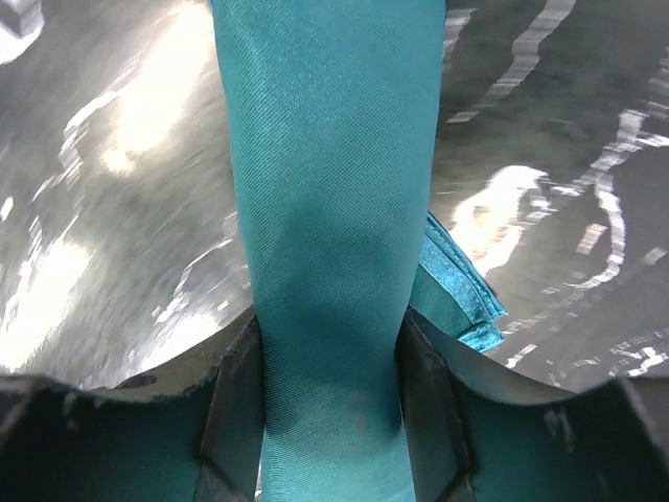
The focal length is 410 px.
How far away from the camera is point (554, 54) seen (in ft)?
0.370

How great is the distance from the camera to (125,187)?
133 millimetres

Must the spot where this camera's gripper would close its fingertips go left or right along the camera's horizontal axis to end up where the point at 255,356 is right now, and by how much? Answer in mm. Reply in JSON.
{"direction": "left", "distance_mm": 20}

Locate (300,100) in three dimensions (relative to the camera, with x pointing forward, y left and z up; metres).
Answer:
(0.094, 0.009, 0.036)

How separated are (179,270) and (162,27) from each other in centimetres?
7.7

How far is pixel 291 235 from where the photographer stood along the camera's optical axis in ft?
0.341

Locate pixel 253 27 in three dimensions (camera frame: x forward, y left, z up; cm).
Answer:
(9.0, 1.9, 5.0)

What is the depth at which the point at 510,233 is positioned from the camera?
13.7 cm

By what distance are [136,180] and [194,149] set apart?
2.3 centimetres

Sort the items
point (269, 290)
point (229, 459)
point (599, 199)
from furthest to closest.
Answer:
point (599, 199)
point (269, 290)
point (229, 459)

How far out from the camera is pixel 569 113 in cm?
12.0

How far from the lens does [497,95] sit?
0.118 meters

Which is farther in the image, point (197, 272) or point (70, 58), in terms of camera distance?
point (197, 272)

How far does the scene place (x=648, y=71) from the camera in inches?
4.50

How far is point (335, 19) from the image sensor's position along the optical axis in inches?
3.57

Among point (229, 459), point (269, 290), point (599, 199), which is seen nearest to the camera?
point (229, 459)

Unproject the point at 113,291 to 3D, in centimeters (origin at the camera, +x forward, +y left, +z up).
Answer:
(15.1, 8.4, -1.3)

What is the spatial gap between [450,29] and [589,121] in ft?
0.165

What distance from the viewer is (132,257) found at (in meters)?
0.144

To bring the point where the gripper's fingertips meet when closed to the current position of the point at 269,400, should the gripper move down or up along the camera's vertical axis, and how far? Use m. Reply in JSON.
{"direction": "down", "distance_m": 0.023}

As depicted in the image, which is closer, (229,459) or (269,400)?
(229,459)

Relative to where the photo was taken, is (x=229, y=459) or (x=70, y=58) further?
(x=70, y=58)

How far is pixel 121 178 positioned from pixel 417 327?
0.104 metres

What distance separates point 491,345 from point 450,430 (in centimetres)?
8.5

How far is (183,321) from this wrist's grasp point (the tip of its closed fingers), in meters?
0.058

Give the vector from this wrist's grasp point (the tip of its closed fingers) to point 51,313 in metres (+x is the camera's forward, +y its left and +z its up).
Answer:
(0.006, 0.109, -0.003)

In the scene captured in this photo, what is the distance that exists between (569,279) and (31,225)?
189mm
